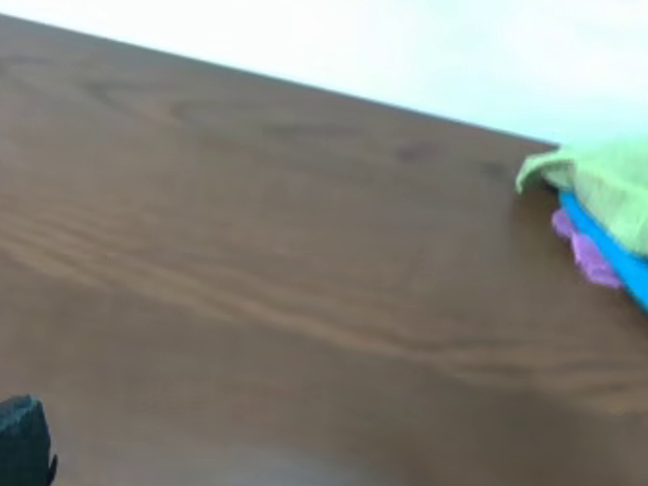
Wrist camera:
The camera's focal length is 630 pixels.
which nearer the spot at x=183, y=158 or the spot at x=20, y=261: The spot at x=20, y=261
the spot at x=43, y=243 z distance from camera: 50.3 cm
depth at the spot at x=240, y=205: 56.6 cm
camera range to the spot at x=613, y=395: 46.8 cm
